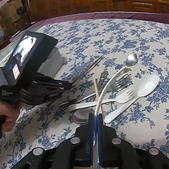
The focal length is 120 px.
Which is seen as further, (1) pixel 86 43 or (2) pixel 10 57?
(1) pixel 86 43

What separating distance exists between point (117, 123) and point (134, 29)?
1.389 feet

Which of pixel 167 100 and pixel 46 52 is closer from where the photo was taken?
pixel 46 52

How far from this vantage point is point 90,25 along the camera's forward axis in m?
0.57

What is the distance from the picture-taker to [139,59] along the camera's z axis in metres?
0.31

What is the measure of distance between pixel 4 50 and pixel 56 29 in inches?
19.44

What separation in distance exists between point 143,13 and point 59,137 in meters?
1.17

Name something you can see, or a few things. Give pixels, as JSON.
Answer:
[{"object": "curved white plastic utensil handle", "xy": [104, 90]}]

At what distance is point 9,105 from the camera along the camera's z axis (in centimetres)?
15.2

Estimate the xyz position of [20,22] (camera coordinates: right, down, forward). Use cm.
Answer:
(-108.4, -101.9, 158.0)

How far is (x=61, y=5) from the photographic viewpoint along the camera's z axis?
1.34 meters

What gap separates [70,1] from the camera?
1252 mm

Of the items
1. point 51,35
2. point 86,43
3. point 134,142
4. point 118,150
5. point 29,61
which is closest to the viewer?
point 118,150

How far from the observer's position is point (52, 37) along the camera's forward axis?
157 mm

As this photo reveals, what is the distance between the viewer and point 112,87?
26.8 cm

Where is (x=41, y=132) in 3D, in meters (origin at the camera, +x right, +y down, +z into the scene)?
(-0.098, 0.105, 0.239)

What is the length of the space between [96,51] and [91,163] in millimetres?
363

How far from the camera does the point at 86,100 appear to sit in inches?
10.50
